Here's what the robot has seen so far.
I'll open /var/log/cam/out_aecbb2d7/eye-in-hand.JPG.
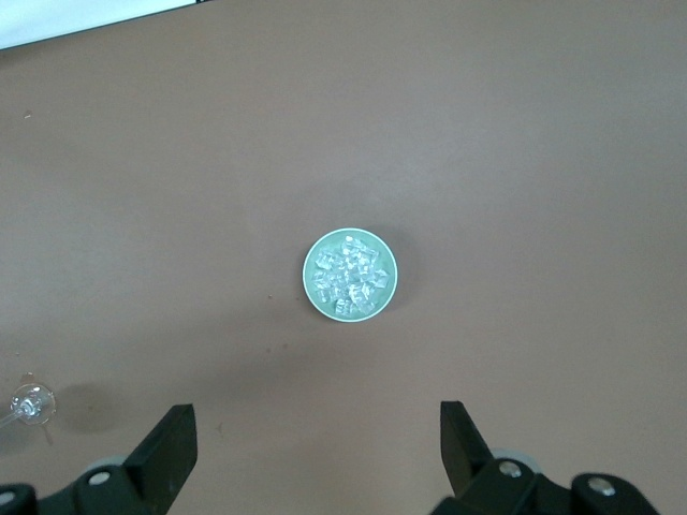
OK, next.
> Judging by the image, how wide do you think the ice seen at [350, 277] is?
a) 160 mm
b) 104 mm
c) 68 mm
b
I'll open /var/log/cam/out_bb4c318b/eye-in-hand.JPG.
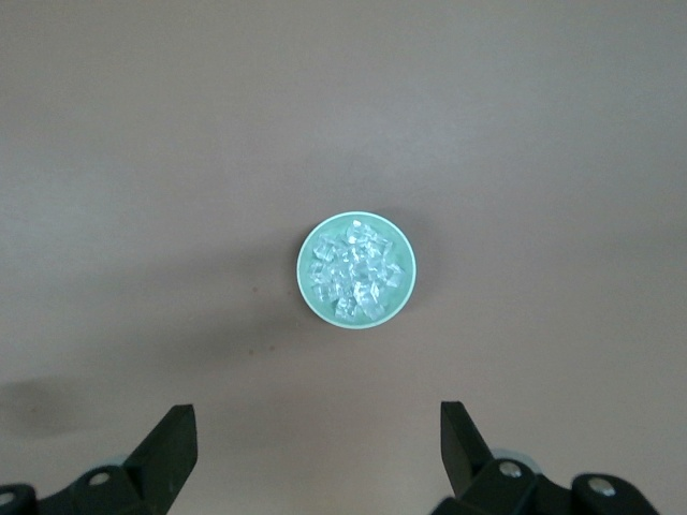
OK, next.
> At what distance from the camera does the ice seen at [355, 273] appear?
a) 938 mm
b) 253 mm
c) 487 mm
c
